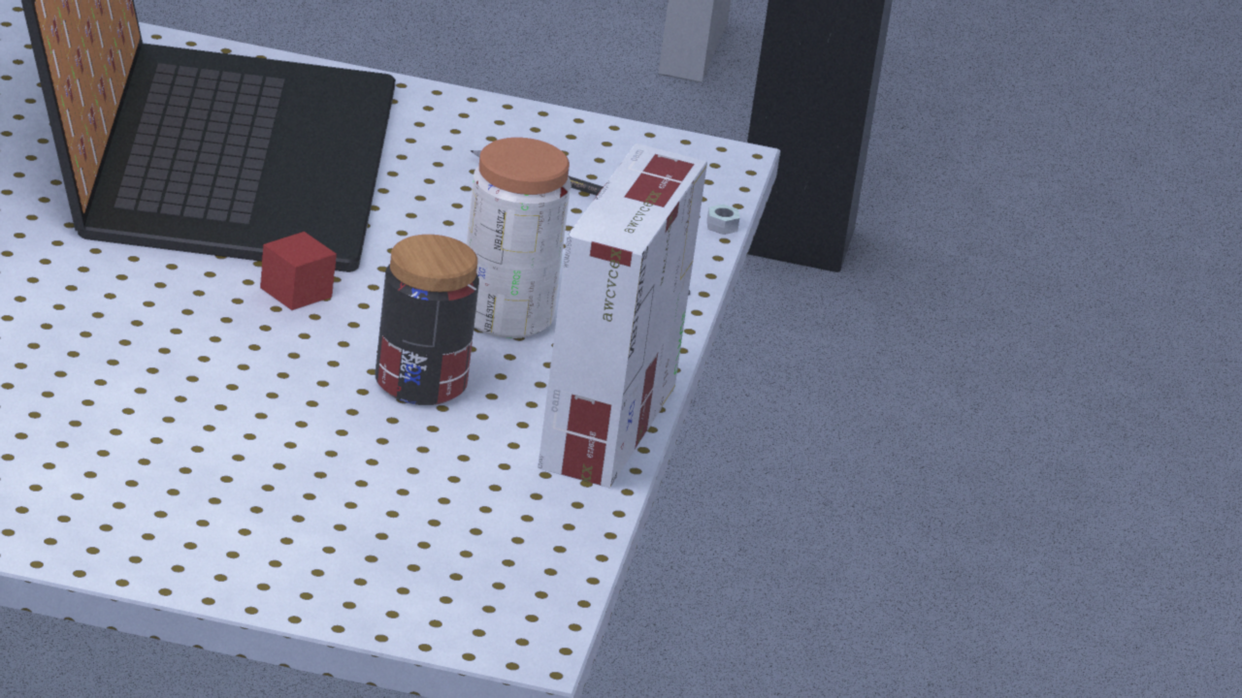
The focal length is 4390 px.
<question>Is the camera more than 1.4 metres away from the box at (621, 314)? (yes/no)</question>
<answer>yes</answer>
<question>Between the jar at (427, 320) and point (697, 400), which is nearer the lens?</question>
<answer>The jar at (427, 320), I think.</answer>
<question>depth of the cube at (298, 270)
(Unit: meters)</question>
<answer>Estimated at 3.50 metres.</answer>
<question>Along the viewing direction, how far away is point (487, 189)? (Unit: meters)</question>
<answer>3.46 metres from the camera.</answer>
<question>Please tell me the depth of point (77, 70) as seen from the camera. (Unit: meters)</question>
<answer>Point (77, 70) sits about 3.60 metres away.</answer>
